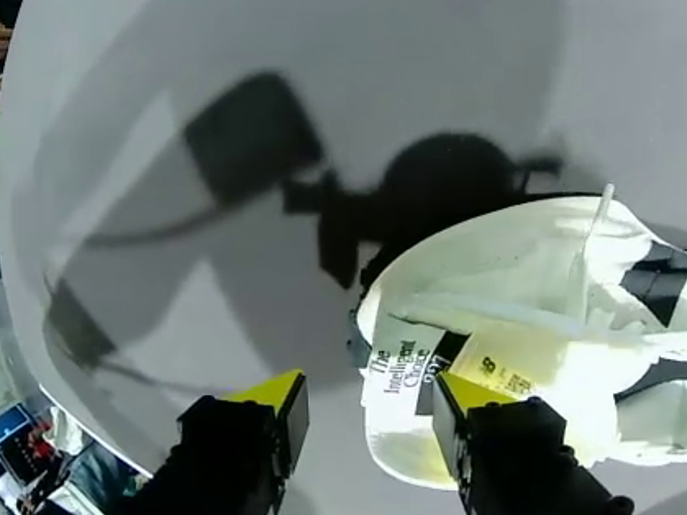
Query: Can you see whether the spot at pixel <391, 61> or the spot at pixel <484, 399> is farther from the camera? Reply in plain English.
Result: The spot at pixel <391, 61>.
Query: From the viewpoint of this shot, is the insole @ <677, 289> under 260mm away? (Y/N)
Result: Y
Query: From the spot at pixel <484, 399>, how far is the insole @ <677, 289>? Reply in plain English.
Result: It comes to 151mm.
